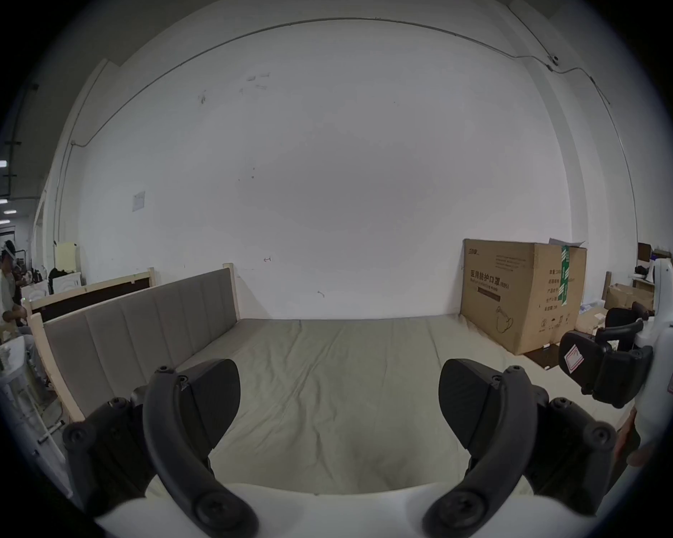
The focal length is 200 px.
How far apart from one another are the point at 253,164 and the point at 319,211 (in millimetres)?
557

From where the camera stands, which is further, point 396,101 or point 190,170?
point 190,170

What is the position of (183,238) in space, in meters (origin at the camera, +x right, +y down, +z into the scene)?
(-1.141, -0.231, 1.245)

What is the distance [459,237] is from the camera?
1.14 meters

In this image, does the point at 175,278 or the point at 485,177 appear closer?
the point at 485,177

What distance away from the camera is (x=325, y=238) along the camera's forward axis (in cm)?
119.6

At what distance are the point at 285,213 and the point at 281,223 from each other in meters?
0.06

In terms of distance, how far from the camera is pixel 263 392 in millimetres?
574

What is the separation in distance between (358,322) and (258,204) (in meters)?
0.95

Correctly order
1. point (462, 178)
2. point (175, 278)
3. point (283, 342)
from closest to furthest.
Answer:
point (283, 342), point (462, 178), point (175, 278)

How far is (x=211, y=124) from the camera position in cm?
111.5

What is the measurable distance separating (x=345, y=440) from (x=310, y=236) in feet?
3.40

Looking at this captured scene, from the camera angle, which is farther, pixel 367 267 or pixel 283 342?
pixel 367 267

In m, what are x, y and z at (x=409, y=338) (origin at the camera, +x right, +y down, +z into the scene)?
(0.360, 0.345, 0.937)

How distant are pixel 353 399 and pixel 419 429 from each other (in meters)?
0.22

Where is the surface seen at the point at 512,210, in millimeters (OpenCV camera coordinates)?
(1270, -427, 1072)

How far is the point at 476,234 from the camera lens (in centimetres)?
112.9

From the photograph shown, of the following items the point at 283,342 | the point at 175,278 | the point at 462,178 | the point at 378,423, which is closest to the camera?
the point at 378,423

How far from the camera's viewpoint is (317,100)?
106.6 centimetres

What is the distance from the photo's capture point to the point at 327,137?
1105 mm

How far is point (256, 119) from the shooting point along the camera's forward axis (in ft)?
3.62

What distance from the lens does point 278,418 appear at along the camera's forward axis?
466 mm

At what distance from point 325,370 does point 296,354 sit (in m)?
0.18
